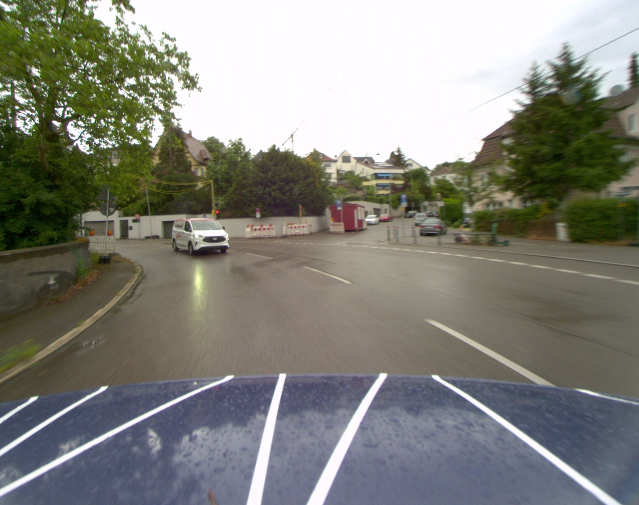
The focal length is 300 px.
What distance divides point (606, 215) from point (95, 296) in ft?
74.3

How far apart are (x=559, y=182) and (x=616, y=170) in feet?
9.25

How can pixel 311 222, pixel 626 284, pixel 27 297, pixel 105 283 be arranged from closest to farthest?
pixel 27 297, pixel 626 284, pixel 105 283, pixel 311 222

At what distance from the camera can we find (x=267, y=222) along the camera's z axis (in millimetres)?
29790

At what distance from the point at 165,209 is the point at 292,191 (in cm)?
1572

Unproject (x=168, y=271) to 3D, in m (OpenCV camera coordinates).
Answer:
(-5.70, 0.73, 10.62)

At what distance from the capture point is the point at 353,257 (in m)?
12.9

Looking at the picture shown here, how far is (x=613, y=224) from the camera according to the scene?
55.5 ft

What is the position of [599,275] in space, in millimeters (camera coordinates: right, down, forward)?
(6960, 506, 8563)

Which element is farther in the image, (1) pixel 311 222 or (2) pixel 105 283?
(1) pixel 311 222

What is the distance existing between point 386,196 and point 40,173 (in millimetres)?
60901

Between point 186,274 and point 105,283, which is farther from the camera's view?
point 186,274

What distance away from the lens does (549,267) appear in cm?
960

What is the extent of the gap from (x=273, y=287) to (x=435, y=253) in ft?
27.1

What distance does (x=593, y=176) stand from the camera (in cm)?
1908

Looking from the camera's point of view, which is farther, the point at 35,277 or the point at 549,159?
the point at 549,159

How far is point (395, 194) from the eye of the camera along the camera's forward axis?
68.4 meters

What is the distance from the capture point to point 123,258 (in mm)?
13806

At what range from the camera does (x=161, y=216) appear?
32410 mm

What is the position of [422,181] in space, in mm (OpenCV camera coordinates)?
(26791, -19308, 82385)

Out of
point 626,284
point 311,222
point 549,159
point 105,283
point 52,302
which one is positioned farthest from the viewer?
point 311,222

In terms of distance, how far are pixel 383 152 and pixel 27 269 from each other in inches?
1152

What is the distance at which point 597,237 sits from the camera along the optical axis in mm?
17332
